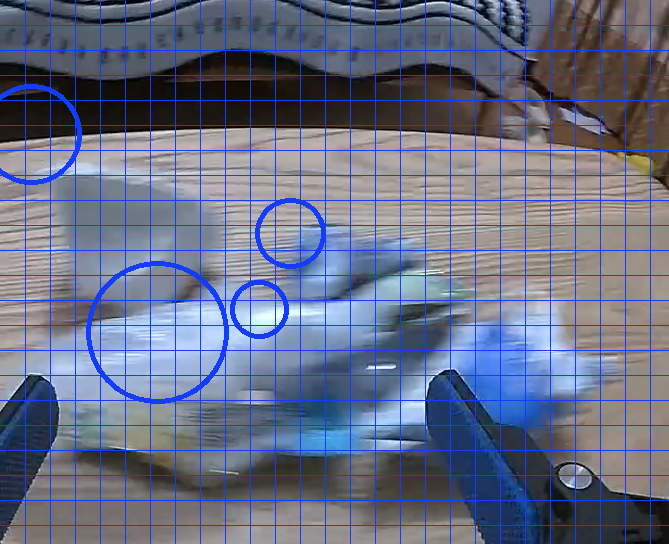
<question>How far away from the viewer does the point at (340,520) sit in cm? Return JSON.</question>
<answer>{"value_cm": 16.9}</answer>
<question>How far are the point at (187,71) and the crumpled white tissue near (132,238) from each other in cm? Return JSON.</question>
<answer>{"value_cm": 64.3}</answer>
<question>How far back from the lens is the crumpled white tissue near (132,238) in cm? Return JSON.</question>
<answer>{"value_cm": 18.0}</answer>
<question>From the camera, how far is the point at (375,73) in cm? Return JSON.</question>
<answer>{"value_cm": 86.1}</answer>
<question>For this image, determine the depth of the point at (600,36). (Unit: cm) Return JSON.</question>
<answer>{"value_cm": 172.0}</answer>
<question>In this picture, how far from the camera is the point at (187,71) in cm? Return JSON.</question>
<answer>{"value_cm": 72.1}</answer>
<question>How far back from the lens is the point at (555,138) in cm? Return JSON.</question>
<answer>{"value_cm": 164.3}</answer>
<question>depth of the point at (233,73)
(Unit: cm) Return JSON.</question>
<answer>{"value_cm": 76.1}</answer>
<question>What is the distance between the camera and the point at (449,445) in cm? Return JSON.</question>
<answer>{"value_cm": 10.5}</answer>
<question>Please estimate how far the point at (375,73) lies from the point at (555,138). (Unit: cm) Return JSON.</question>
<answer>{"value_cm": 109.2}</answer>
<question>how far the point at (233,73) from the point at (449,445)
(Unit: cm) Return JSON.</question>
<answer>{"value_cm": 77.7}</answer>
